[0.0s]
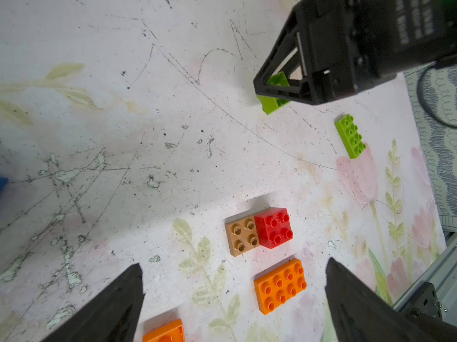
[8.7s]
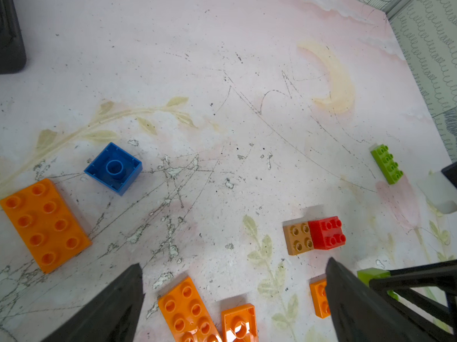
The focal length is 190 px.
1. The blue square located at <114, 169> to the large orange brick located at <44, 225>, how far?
62 mm
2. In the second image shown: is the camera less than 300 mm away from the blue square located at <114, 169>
yes
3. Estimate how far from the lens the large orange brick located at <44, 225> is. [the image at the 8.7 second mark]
155 mm
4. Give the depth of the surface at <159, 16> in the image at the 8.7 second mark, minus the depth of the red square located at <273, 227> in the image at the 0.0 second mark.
65 mm
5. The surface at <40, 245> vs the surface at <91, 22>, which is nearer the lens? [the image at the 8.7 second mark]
the surface at <40, 245>
